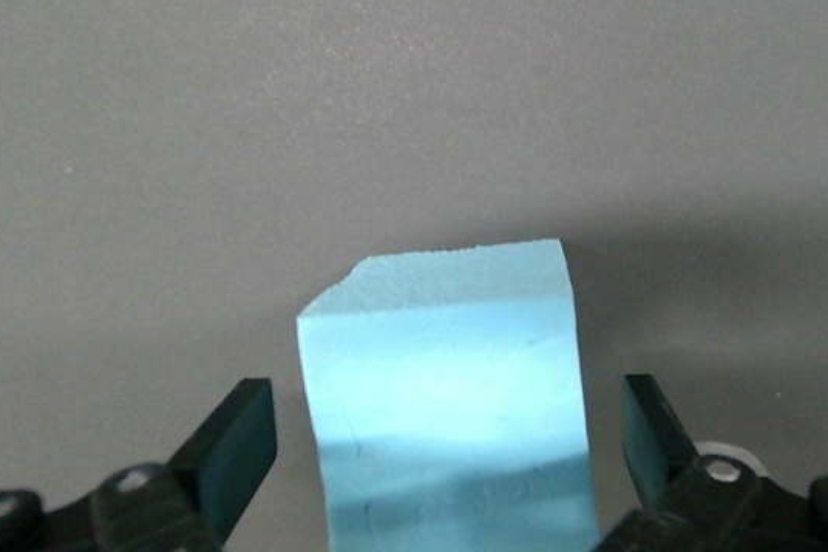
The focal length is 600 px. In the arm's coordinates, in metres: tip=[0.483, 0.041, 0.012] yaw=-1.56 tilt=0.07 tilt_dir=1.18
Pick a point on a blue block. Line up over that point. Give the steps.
Blue block: pixel (445, 407)
Spot straight below the gripper: (450, 415)
Gap right in the image ≈ 0.005 m
Gap up in the image ≈ 0.021 m
Image right, in the arm's axes = (cos(yaw), sin(yaw)) = (cos(-1.56), sin(-1.56)) = (0.011, -1.000)
Image up, in the arm's axes = (-sin(yaw), cos(yaw)) = (1.000, 0.011)
Move = gap right × image right + gap up × image up = 0.005 × (0.011, -1.000) + 0.021 × (1.000, 0.011) = (0.021, -0.005) m
Goal = tip + move = (0.483, 0.041) + (0.021, -0.005) = (0.504, 0.036) m
Distance to move = √(0.021² + (-0.005)²) = 0.022 m
Lined up before the move (within 0.02 m)? 0.022 ≥ 0.02, so no
